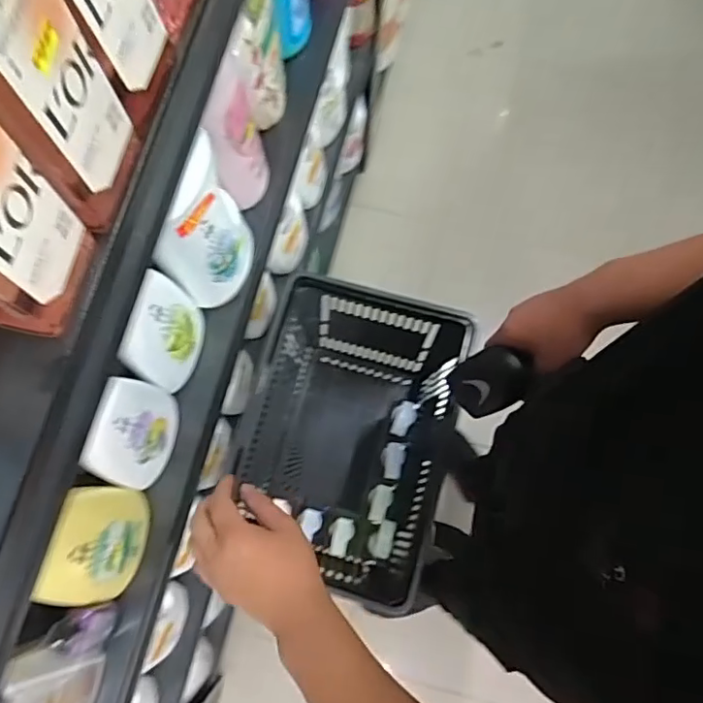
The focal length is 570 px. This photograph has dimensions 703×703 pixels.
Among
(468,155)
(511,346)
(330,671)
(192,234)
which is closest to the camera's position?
(330,671)

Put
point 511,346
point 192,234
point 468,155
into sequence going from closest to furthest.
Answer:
point 192,234 → point 511,346 → point 468,155

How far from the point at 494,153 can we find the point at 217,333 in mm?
1965

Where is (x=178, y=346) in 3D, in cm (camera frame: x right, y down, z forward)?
(-18.9, -0.5, 61.4)

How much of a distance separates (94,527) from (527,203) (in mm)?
2396

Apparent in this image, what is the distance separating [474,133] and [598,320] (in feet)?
6.31

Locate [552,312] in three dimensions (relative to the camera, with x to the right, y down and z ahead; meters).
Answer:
(0.203, -0.038, 0.605)

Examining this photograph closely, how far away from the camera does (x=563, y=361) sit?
614 millimetres

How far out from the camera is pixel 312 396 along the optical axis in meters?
1.13

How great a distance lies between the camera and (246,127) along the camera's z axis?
2.111 feet

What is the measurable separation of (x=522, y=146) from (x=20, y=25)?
240.9 centimetres

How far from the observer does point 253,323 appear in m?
1.02

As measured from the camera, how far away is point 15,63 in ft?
0.79

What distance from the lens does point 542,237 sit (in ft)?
8.59

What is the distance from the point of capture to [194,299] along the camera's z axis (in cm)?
65.4

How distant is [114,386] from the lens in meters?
0.53

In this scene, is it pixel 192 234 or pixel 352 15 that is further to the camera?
pixel 352 15

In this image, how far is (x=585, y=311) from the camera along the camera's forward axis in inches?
23.15

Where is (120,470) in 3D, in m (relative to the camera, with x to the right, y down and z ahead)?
(-0.233, 0.121, 0.556)

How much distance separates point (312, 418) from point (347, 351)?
151 millimetres

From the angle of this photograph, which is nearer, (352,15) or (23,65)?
(23,65)

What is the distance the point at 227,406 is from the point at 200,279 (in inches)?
14.75

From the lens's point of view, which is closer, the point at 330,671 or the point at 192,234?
the point at 330,671
